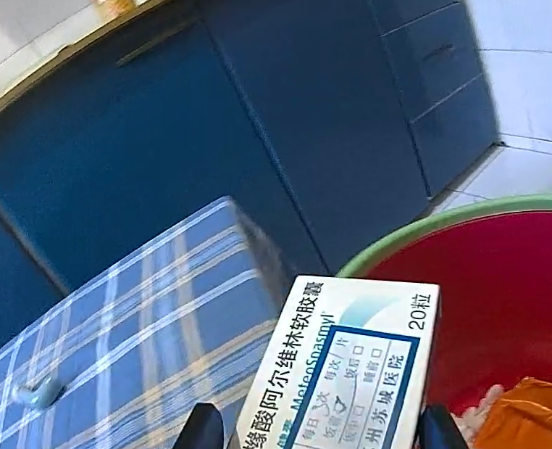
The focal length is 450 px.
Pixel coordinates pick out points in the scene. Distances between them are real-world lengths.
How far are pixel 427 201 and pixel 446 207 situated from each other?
69 millimetres

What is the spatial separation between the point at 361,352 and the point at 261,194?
0.785 m

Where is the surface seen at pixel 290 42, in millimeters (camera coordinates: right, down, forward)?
(22, -372, 853)

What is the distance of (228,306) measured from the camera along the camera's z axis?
320 millimetres

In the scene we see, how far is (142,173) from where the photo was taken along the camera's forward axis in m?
0.754

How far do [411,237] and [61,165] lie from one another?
58.2 cm

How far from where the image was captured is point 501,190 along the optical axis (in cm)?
115.6

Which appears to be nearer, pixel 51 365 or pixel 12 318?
pixel 51 365

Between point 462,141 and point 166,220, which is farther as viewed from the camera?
point 462,141

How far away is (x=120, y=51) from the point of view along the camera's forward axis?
68.4 cm

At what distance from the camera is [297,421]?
0.110 metres

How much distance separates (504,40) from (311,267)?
2.831ft

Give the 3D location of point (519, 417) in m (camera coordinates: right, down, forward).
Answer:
(0.213, 0.163, 0.319)

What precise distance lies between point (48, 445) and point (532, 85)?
137.6 cm

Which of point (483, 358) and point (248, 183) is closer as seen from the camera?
point (483, 358)

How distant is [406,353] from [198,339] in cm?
21.7

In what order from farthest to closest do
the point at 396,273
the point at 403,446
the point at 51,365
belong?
1. the point at 51,365
2. the point at 396,273
3. the point at 403,446

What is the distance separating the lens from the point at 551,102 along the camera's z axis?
1.091 m

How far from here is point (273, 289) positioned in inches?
13.31

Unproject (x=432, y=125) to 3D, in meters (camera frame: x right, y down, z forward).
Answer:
(0.412, -0.279, 1.129)

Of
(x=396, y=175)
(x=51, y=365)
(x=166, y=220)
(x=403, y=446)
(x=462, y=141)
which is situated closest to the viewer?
(x=403, y=446)

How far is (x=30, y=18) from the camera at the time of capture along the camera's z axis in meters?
0.984

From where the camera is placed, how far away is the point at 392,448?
0.094m
